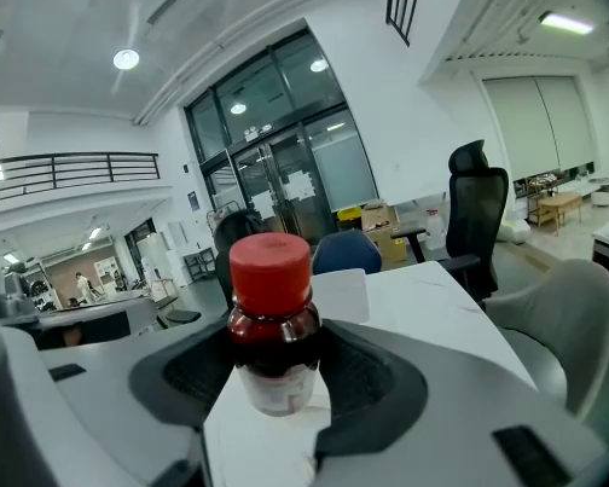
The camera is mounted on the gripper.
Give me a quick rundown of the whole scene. A gripper's two dark-padded fingers are around a small red-capped bottle above a white table. Behind it is a bright, high-ceilinged room with office chairs, cardboard boxes and tall dark-framed glass doors. There's a railed upper level on the left and more work areas further back.
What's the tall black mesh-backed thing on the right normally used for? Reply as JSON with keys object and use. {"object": "office chair", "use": "sitting at a desk or table"}
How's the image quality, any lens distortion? The view has strong wide-angle distortion, with straight lines bending and tilting towards the edges.
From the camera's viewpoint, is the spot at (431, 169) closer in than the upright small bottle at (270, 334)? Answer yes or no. No.
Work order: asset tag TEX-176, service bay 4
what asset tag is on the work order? TEX-176
